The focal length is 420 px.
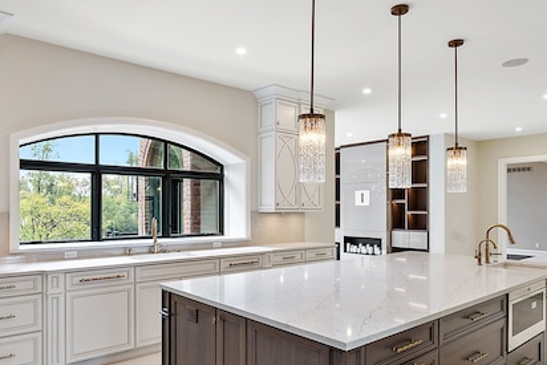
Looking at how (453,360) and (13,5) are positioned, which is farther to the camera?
(13,5)

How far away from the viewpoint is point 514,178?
1186 cm

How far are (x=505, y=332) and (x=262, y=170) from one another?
3.36 meters

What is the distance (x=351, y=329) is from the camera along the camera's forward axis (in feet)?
5.39

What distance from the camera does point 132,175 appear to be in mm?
4585

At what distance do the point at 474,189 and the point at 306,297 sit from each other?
769 centimetres

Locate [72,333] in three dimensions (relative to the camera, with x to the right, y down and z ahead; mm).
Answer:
(-1617, 1220, 3319)

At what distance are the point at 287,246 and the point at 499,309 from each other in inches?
115

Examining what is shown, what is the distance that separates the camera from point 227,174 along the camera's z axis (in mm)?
5433

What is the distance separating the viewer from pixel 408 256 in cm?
400

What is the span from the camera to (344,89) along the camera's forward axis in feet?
17.4

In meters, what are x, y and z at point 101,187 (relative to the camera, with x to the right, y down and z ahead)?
(-1.77, 0.06, 4.35)

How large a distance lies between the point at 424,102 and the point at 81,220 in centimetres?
459

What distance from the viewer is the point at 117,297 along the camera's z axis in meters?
3.57

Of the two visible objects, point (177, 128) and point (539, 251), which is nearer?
point (177, 128)

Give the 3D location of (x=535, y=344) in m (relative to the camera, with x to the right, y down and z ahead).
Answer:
(1.87, 1.16, 2.99)

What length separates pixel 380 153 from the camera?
8.66m

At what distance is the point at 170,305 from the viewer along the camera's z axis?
100 inches

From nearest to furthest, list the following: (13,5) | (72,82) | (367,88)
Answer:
(13,5)
(72,82)
(367,88)

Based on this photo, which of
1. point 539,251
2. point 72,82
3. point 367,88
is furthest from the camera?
point 539,251

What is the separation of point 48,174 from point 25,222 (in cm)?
50

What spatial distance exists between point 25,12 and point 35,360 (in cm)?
265

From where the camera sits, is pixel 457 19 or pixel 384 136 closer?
pixel 457 19
